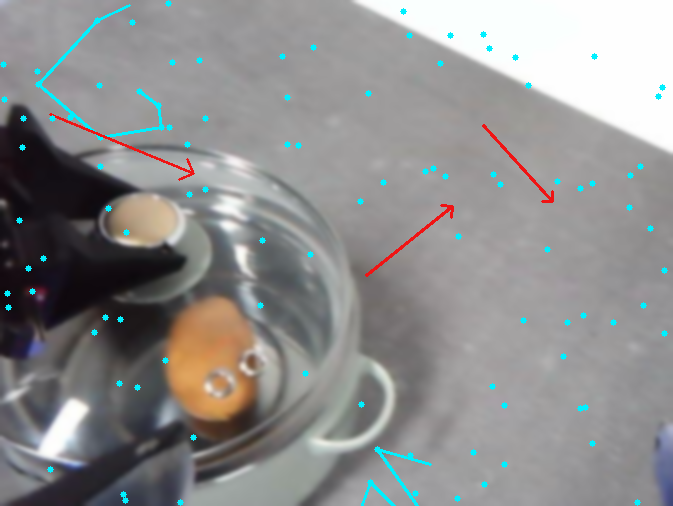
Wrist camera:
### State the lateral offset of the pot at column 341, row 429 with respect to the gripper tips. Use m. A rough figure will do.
Left by 0.05 m.

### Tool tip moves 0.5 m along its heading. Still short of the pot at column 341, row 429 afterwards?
No.

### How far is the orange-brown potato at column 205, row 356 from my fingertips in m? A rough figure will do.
0.36 m.

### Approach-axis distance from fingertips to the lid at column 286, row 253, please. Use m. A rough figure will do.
0.37 m.

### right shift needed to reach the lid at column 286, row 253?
No.

